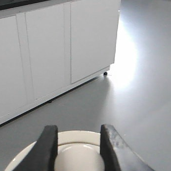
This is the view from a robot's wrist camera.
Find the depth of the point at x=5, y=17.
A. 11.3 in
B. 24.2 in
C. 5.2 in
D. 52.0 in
D
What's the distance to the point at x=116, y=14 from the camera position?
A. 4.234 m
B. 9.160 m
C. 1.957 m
C
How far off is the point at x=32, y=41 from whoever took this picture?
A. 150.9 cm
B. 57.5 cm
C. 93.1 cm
A
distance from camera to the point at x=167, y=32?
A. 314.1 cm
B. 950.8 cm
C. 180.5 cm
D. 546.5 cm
A
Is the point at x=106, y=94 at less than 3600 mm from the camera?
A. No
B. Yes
B
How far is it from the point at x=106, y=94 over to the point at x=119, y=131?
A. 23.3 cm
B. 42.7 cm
B
